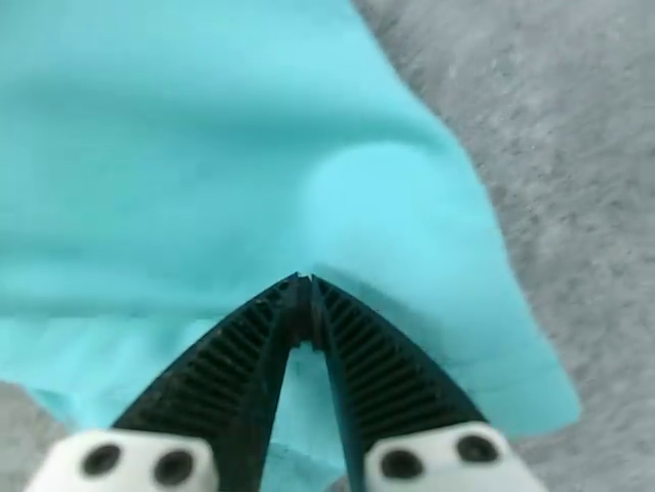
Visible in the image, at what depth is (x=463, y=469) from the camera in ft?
0.237

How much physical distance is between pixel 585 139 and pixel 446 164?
47 millimetres

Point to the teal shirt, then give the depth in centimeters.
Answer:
(205,134), 12.9 centimeters

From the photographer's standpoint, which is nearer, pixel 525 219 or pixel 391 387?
pixel 391 387

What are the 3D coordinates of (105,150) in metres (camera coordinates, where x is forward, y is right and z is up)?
(0.128, -0.062, 0.026)

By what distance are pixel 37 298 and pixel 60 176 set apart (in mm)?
38

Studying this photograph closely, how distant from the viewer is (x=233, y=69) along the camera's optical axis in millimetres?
122

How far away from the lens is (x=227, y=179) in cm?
13.4

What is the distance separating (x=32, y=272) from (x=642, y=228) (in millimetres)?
193

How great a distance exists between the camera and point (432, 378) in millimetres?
94

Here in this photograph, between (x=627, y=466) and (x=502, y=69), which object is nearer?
(x=502, y=69)

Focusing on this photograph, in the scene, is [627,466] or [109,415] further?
[627,466]

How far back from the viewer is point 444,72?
5.19 inches

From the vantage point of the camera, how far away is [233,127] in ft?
0.421

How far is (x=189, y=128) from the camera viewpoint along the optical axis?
128 millimetres

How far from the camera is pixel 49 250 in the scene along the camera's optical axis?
5.31 inches

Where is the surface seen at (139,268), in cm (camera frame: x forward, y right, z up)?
(13.9, -5.6, -0.7)

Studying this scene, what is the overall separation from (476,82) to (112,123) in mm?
103
